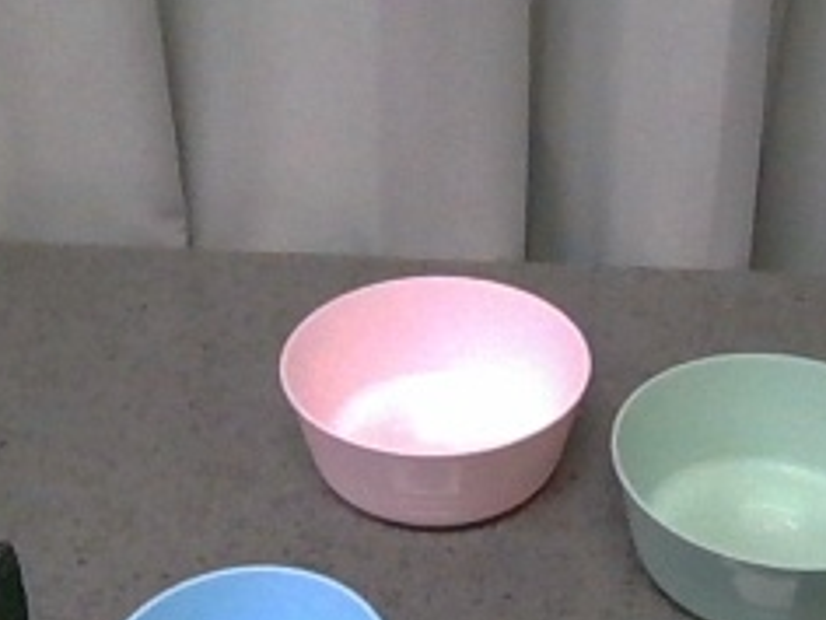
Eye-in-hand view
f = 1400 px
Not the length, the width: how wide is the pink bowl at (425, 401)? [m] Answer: 0.112 meters
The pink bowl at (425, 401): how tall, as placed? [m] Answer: 0.045 meters
